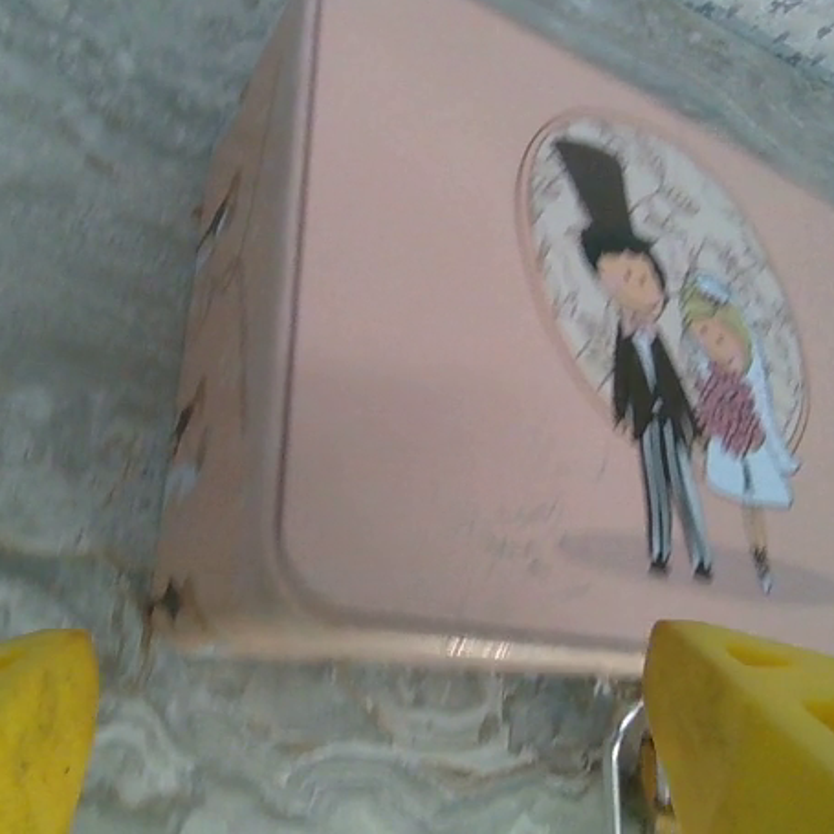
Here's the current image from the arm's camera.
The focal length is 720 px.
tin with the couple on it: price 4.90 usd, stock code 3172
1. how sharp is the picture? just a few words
a bit soft and grainy
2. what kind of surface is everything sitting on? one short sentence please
it's a grey, marble-like surface with swirly veins.
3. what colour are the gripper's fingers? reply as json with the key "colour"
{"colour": "yellow"}
4. Where is the spot at column 624, row 750 left-right relative to the gripper fingers, and how far, in inches?
3.7 right
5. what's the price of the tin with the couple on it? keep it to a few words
4.90 usd
